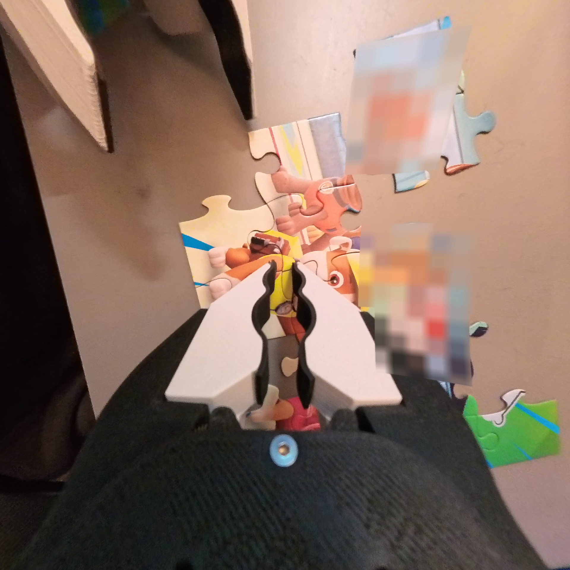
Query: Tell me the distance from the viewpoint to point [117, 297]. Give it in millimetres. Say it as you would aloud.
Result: one hundred fifty-six millimetres
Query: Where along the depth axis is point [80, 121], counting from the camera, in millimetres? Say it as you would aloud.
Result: eighty-three millimetres
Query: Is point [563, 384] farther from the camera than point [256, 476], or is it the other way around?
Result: point [563, 384]
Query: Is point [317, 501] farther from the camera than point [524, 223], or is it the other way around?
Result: point [524, 223]
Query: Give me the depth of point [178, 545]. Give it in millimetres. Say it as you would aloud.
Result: thirty-eight millimetres
